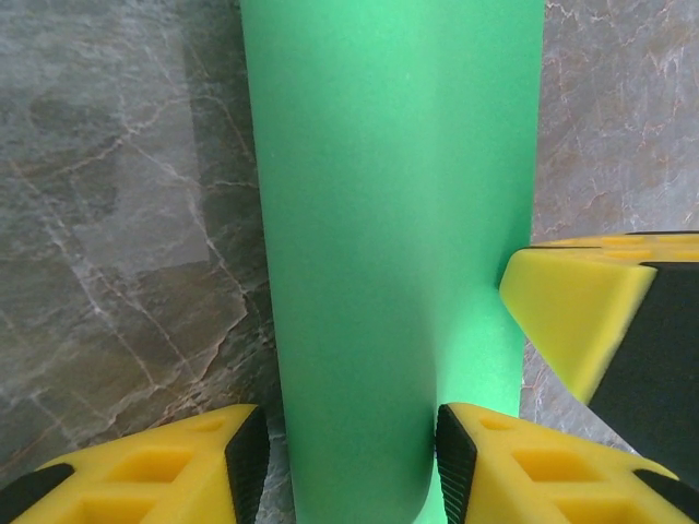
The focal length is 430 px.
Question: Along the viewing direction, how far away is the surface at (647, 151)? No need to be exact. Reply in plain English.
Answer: The surface at (647, 151) has a depth from the camera of 187 millimetres.

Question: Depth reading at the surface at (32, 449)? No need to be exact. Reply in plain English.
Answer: Seen from the camera, the surface at (32, 449) lies at a depth of 69 millimetres.

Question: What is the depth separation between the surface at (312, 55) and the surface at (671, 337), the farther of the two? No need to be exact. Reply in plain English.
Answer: The front-to-back separation from the surface at (312, 55) back to the surface at (671, 337) is 21 millimetres.

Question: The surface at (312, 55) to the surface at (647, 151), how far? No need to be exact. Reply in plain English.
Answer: Taking depth into account, the surface at (312, 55) and the surface at (647, 151) are 184 millimetres apart.

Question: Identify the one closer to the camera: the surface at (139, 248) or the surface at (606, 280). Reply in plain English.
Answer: Of the two, the surface at (139, 248) and the surface at (606, 280), the one nearest the camera is the surface at (139, 248).

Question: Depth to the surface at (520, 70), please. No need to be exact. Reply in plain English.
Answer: From the viewpoint of this photo, the surface at (520, 70) is 112 millimetres away.

